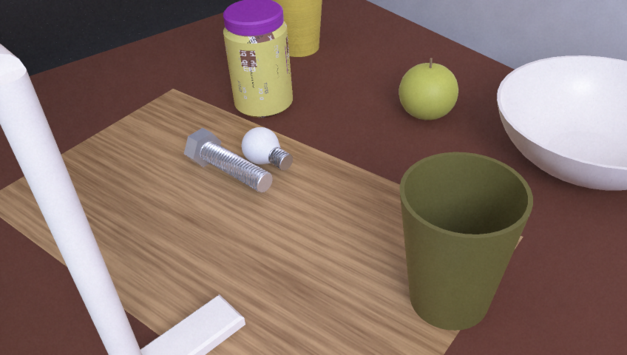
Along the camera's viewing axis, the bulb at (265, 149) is 54.7 centimeters out.
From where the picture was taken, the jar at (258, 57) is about 58.3 centimeters away.
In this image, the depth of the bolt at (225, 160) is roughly 54.2 centimeters.
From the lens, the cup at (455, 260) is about 35.8 centimeters away.
